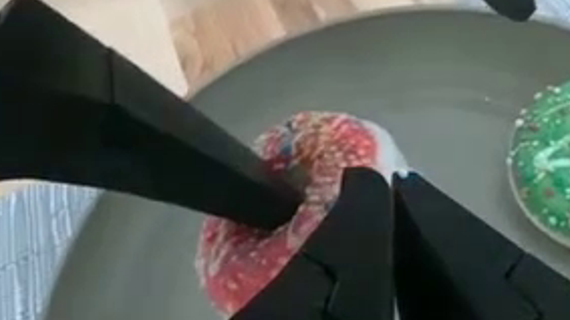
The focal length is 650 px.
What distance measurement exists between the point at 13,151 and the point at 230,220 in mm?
40

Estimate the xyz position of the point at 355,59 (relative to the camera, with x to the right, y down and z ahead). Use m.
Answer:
(0.024, -0.034, 0.216)

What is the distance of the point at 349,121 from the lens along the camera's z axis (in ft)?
0.430

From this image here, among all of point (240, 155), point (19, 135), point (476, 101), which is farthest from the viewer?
point (476, 101)

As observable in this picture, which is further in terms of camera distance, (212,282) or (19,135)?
(212,282)

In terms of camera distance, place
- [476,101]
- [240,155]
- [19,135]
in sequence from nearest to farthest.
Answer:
[19,135] < [240,155] < [476,101]

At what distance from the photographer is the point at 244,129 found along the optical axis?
0.217 m

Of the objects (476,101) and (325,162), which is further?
(476,101)

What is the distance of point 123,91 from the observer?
10.8cm

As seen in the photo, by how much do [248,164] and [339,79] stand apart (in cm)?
10.4

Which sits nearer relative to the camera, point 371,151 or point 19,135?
point 19,135

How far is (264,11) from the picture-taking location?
0.264 meters

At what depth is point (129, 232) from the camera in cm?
20.5

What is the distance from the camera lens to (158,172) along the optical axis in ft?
0.359

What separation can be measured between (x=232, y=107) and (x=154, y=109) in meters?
0.107

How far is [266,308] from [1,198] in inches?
8.26

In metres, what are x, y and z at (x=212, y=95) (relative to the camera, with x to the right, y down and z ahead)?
(-0.024, -0.022, 0.218)

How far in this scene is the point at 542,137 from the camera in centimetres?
17.6

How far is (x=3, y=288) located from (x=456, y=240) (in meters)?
0.189

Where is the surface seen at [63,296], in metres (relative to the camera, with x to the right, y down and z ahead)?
(-0.062, 0.038, 0.192)

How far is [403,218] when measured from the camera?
0.089 metres

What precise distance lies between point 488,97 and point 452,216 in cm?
12.4

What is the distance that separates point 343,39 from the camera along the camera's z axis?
0.710 feet
